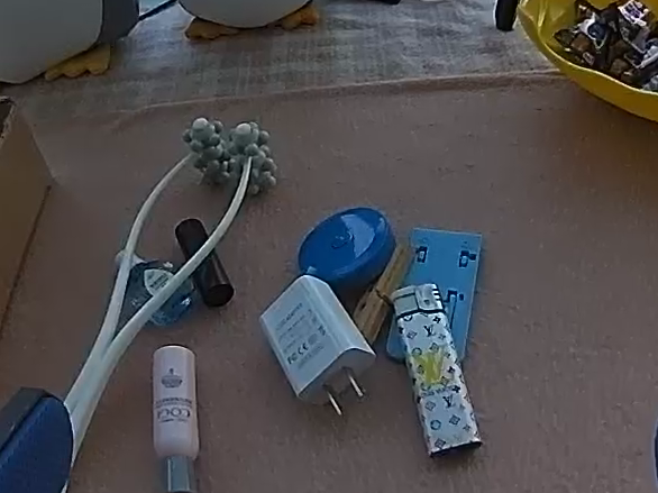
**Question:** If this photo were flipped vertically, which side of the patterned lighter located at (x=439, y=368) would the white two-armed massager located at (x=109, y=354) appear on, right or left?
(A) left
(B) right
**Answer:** A

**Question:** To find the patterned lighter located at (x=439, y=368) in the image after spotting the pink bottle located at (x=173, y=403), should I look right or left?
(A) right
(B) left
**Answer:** A

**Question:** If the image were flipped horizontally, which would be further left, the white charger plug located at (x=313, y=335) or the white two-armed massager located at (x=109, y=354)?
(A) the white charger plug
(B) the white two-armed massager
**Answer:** A

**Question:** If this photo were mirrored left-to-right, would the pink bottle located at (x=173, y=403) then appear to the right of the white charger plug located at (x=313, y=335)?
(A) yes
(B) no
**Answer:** A

